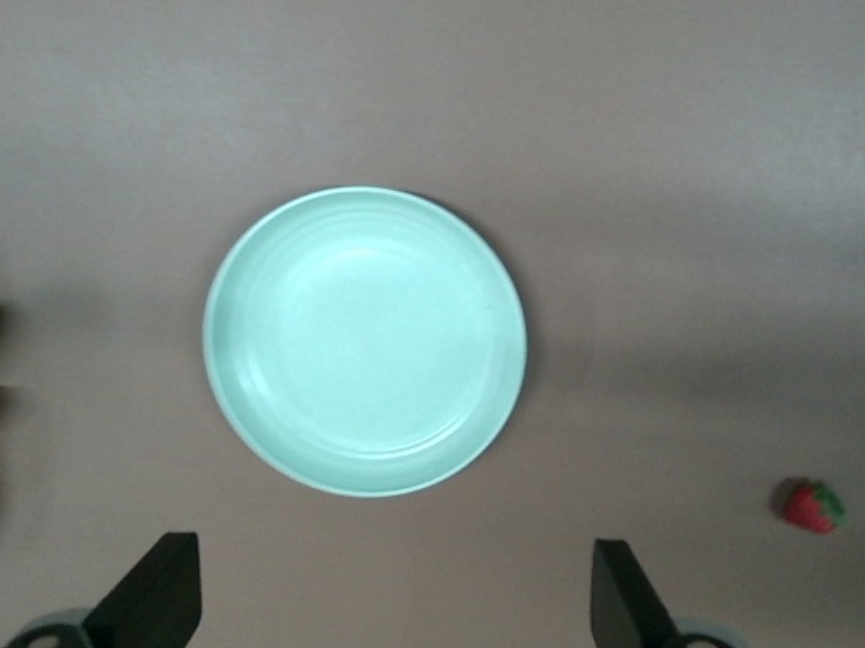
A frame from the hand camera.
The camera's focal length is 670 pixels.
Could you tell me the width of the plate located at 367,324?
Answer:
0.199 m
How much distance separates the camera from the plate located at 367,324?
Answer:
0.427 m
